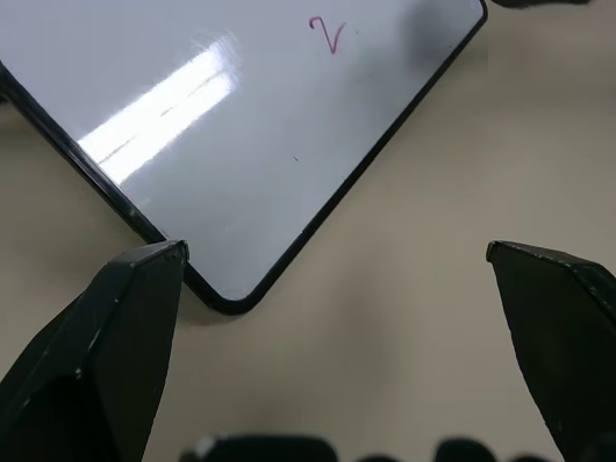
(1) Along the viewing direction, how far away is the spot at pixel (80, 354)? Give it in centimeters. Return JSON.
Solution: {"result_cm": 6.0}
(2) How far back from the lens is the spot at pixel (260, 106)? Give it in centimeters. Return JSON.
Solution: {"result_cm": 18.5}
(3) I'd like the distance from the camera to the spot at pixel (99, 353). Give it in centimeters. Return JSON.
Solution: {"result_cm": 6.1}
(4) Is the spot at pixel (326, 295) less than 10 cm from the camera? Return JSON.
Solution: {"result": false}
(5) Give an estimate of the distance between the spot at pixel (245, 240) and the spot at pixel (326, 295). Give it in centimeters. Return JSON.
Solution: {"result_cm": 3.8}
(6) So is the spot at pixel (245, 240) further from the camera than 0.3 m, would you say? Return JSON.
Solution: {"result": false}
